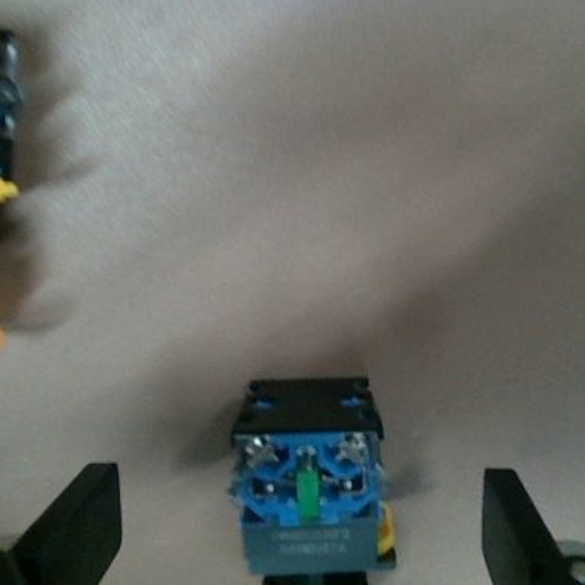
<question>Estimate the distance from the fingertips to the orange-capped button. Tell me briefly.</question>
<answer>2.1 cm.</answer>
